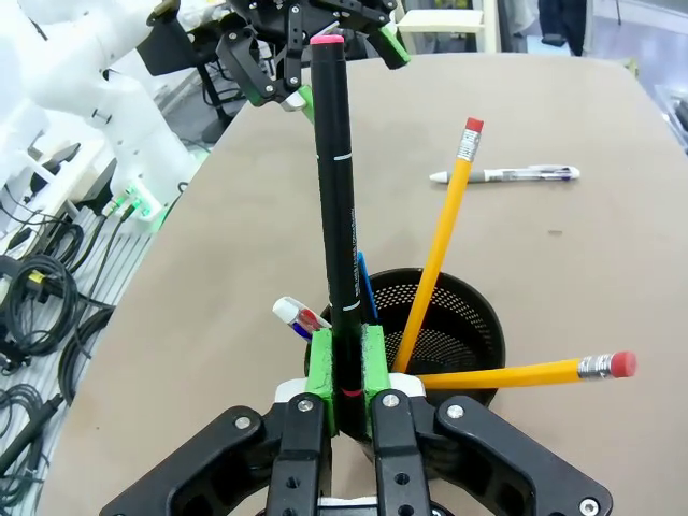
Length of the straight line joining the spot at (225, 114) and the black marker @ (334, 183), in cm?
243.9 centimeters
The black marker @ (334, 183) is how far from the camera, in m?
0.103 meters
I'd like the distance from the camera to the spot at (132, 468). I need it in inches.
9.4 inches
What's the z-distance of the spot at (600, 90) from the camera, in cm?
38.8 centimeters
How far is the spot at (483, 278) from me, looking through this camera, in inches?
10.8 inches
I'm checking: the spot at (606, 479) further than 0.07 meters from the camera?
yes
